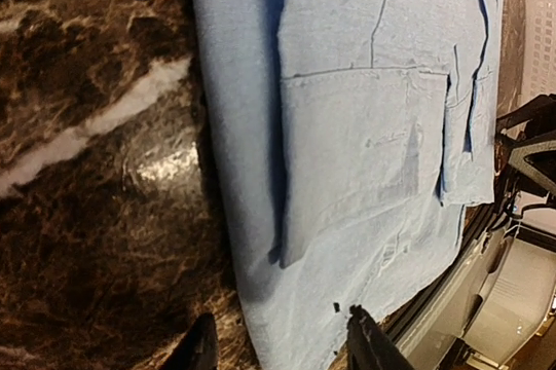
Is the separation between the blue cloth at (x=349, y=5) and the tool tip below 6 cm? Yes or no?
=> No
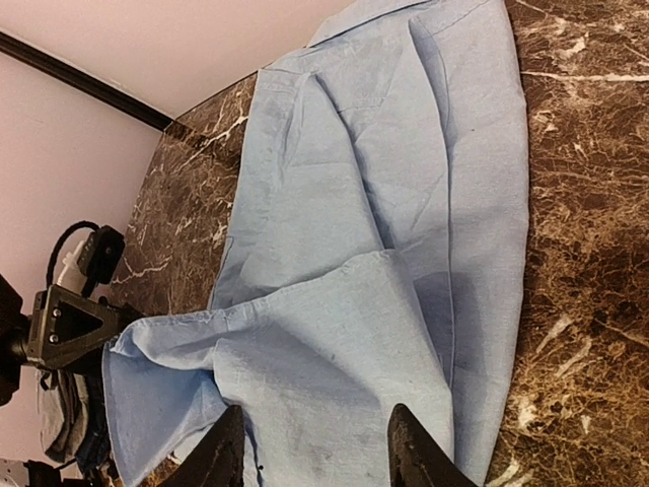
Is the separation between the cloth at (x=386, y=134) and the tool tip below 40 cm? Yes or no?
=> Yes
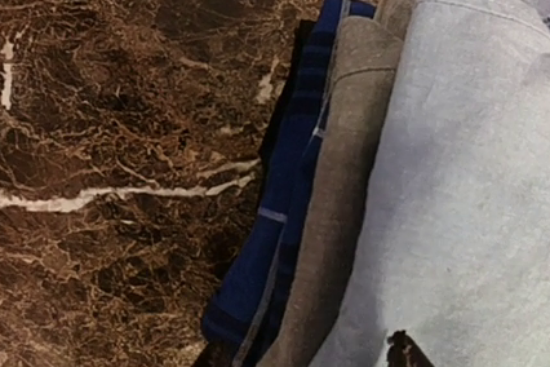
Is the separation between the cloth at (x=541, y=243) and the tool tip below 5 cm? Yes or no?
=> No
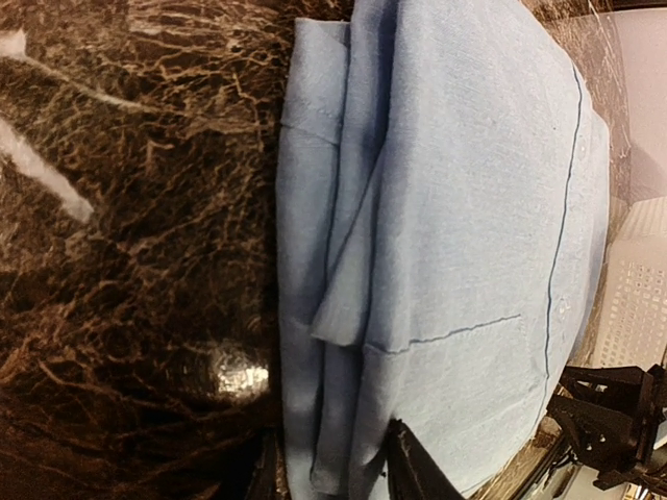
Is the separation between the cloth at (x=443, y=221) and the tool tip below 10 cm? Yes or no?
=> Yes
